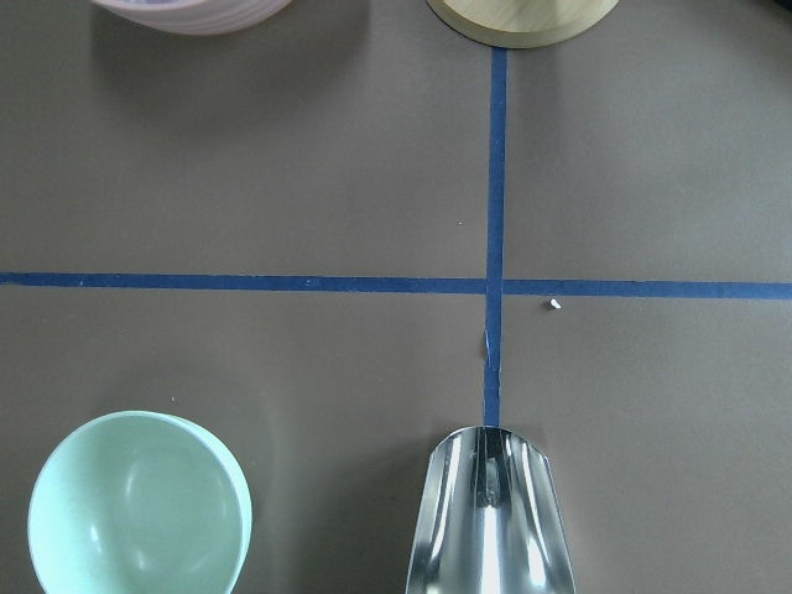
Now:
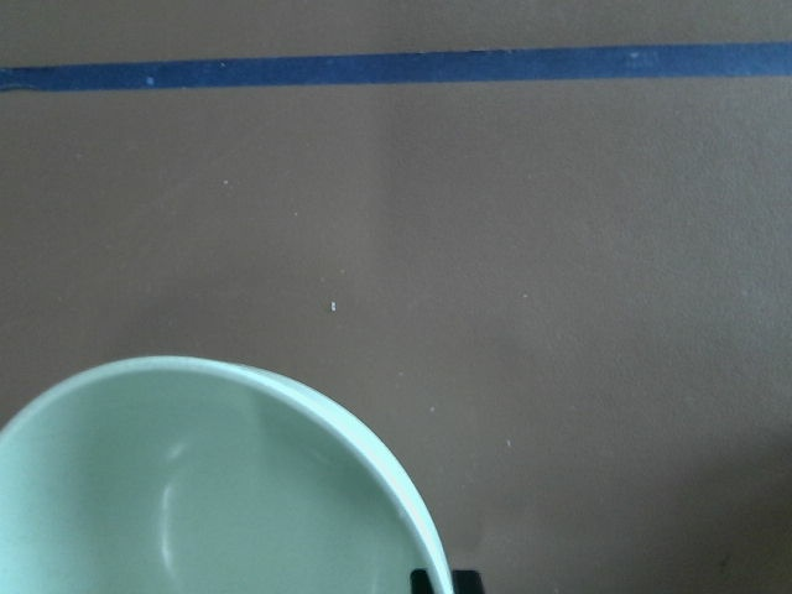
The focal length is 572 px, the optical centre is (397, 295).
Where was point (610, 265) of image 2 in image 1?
[296, 379]
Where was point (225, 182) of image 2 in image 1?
[119, 336]
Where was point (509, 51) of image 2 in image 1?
[252, 277]
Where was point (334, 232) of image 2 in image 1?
[172, 362]
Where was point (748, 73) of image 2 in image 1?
[354, 292]
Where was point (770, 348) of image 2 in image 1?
[362, 416]
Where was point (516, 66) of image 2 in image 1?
[256, 284]
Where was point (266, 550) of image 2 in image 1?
[139, 518]
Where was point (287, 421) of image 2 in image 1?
[148, 455]
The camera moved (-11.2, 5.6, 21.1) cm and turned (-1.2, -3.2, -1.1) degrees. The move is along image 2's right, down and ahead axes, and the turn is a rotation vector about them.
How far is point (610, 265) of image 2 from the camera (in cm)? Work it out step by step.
Same point in image 1: (296, 379)
Lens distortion: small
With the camera's turn undone = (296, 379) rotated by (1.2, 3.2, 1.1) degrees = (327, 365)
Parallax in x = 327 - 610 = -283 px
Pixels from centre = 327 - 397 = -70 px
Depth = (focal length × move right - pixels from centre × move ahead) / parallax = (572 × (-11.2) - (-70) × 21.1) / (-283) = (-6406.4 - (-1477)) / (-283) = -4929.4 / (-283) = 17.4 cm
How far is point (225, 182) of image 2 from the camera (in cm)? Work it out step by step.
Same point in image 1: (119, 336)
Lens distortion: small
With the camera's turn undone = (119, 336) rotated by (1.2, 3.2, 1.1) degrees = (157, 318)
Parallax in y = 318 - 182 = 136 px
Pixels from centre = 318 - 295 = 23 px
Depth = (focal length × move down - pixels from centre × move ahead) / parallax = (572 × 5.6 - 23 × 21.1) / 136 = (3203.2 - 485.3) / 136 = 2717.9 / 136 = 20.0 cm
